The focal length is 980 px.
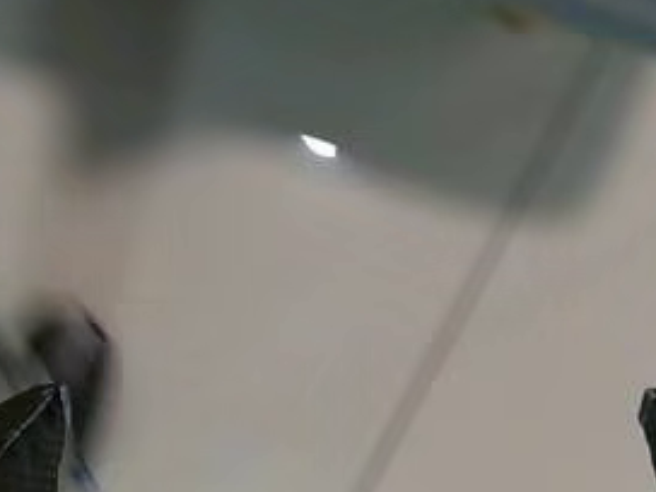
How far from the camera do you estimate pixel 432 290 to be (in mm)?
642

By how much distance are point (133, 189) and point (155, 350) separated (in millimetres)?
102

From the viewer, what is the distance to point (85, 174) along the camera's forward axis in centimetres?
59.6

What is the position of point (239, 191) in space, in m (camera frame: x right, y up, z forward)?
(-0.056, 0.034, 0.615)

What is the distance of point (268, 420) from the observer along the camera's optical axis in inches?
24.81

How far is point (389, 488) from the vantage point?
2.104 ft

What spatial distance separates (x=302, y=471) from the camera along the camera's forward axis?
636 millimetres

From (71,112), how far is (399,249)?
0.730ft

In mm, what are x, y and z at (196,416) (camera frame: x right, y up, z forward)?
(-84, -108, 621)

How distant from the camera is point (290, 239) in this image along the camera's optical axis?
0.62m

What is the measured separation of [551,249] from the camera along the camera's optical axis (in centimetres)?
64.1

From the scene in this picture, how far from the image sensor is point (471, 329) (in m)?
0.64

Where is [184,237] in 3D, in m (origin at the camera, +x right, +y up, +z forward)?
(-0.090, 0.005, 0.609)

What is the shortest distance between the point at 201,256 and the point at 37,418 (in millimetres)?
513

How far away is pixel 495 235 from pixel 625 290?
0.09 metres

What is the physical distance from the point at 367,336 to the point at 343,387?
0.04 meters

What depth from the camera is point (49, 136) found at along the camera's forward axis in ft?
1.94

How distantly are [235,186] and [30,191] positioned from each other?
0.410ft
